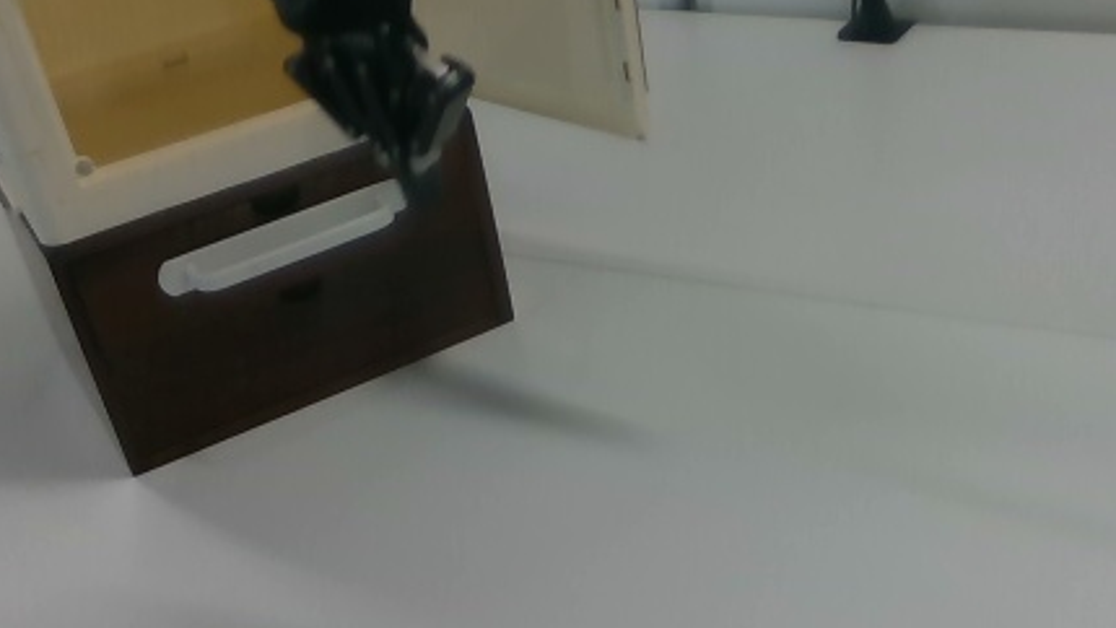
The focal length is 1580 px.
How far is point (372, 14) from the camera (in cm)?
81.1
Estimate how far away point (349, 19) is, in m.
0.808
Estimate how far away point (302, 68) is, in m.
0.889
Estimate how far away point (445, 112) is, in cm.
84.4
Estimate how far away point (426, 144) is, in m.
0.864
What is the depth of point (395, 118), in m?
0.864
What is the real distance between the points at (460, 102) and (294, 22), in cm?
9.7
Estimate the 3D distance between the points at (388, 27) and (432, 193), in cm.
11.4
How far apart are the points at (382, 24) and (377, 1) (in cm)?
1.3
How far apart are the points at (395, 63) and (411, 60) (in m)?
0.010
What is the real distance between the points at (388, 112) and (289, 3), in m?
0.081
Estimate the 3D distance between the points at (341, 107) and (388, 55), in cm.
7.3
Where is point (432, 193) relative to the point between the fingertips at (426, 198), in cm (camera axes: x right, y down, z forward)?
0.6, -0.1, -1.9
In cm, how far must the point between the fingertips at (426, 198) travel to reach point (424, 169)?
3.1
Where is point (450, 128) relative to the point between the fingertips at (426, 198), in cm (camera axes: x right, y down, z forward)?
1.9, -3.4, -4.5
